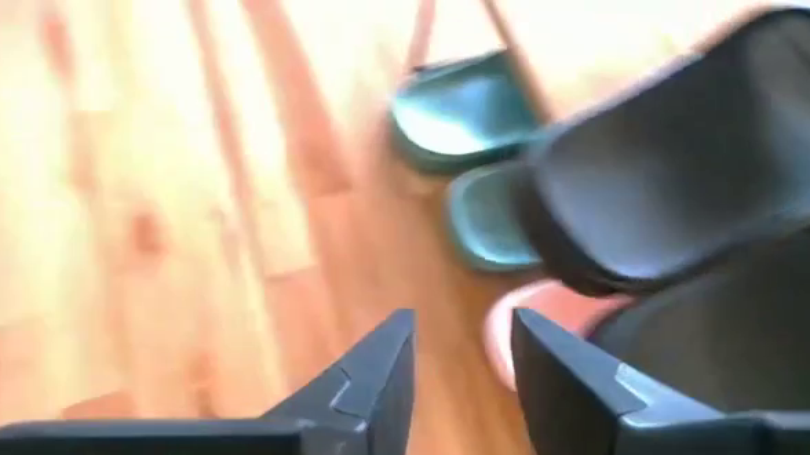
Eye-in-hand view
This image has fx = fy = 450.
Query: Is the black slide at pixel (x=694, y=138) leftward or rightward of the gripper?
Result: right
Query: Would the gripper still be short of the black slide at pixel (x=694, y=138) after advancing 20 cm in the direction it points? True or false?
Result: false
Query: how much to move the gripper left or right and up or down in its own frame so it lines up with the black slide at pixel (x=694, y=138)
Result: right 11.2 cm, then up 3.2 cm
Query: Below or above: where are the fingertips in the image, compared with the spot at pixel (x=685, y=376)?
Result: above
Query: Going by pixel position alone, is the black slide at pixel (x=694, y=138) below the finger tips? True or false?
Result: false
